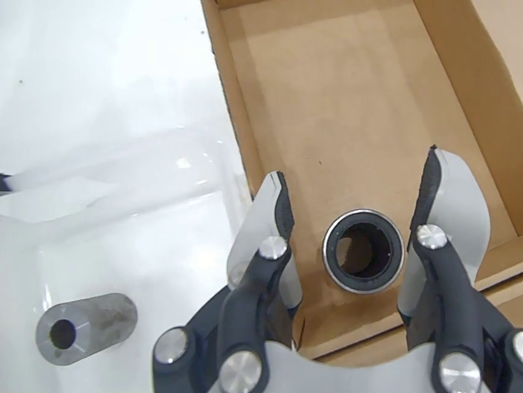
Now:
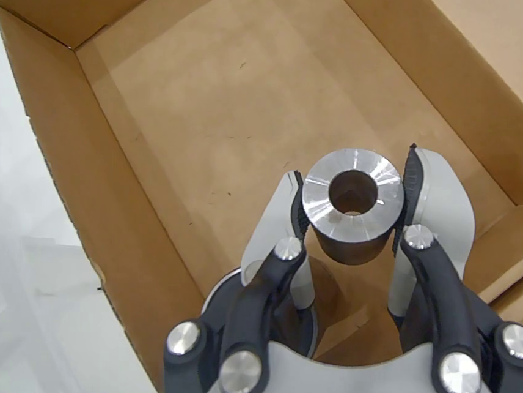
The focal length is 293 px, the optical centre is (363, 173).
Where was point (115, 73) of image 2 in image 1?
[251, 41]
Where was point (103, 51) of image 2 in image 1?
[245, 20]
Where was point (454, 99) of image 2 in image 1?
[501, 150]
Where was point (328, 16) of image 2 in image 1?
[424, 62]
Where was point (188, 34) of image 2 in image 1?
[318, 35]
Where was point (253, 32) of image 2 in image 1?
[368, 53]
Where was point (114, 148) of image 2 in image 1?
[240, 98]
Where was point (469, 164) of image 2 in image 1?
[494, 198]
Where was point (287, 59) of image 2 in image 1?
[388, 81]
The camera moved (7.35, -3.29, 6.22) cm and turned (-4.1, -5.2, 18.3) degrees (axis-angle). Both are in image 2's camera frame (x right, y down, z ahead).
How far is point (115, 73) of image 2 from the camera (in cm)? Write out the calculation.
In image 1: (251, 41)
Lens distortion: too large to triangulate
Depth ≈ 22.3 cm
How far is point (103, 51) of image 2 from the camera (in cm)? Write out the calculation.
In image 1: (245, 20)
Lens distortion: too large to triangulate
Depth ≈ 22.7 cm
